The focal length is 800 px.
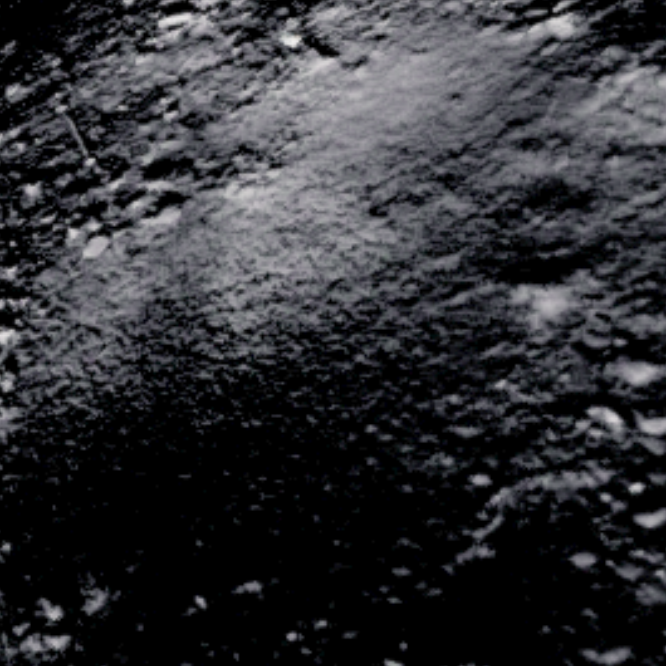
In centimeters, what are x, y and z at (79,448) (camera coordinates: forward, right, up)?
(93, -30, -14)

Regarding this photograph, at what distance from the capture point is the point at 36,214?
116cm

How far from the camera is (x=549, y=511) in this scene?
62cm

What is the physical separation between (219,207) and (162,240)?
9 cm

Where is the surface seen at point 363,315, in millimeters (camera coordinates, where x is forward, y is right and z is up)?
(818, 27, 19)

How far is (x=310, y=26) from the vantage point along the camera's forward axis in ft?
3.43

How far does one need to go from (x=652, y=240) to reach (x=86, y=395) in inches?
25.2

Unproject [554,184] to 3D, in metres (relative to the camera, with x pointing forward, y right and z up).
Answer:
(0.77, 0.20, 0.14)

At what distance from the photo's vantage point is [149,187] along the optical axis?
106 cm

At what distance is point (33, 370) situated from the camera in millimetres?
1018

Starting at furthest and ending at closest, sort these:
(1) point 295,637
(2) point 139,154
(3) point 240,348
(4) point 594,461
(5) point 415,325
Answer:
(2) point 139,154, (3) point 240,348, (5) point 415,325, (1) point 295,637, (4) point 594,461

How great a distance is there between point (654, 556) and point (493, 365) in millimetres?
203

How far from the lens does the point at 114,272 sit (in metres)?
1.02

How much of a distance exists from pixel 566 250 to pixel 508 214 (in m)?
0.08

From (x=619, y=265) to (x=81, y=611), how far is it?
0.62m

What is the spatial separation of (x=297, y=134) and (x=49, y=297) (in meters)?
0.40

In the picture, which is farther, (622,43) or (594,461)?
(622,43)

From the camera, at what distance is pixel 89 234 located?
1081mm

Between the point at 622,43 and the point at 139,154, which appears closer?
the point at 622,43

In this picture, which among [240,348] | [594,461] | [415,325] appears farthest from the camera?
[240,348]

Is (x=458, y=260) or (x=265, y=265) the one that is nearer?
(x=458, y=260)

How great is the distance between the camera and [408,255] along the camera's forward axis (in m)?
0.83

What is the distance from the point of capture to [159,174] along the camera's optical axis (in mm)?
1063
